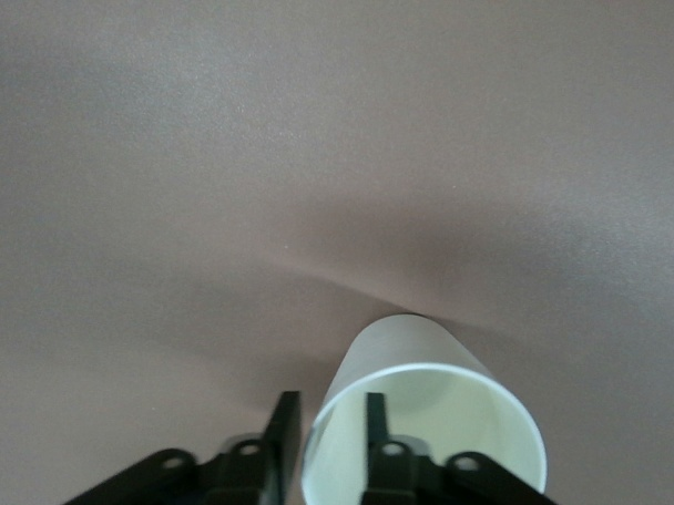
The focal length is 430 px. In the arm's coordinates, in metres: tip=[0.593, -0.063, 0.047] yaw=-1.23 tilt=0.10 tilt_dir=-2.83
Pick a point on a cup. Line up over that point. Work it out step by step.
Cup: at (447, 401)
Where the gripper would land: (331, 432)
Error right in the image: about 0.054 m
Error up in the image: about -0.013 m, after correcting for the viewing angle (in raw pixels, the point is above the landing spot)
Image right, in the arm's axes = (cos(yaw), sin(yaw)) = (cos(-1.23), sin(-1.23)) = (0.334, -0.942)
Image up, in the arm's axes = (-sin(yaw), cos(yaw)) = (0.942, 0.334)
Move = error right * image right + error up * image up = 0.054 * (0.334, -0.942) + (-0.013) * (0.942, 0.334) = (0.006, -0.055) m
Goal = tip + move = (0.593, -0.063) + (0.006, -0.055) = (0.599, -0.118) m
Distance to move = sqrt(0.006^2 + (-0.055)^2) = 0.055 m
Lined up before the move (within 0.02 m)? 0.055 >= 0.02, so no
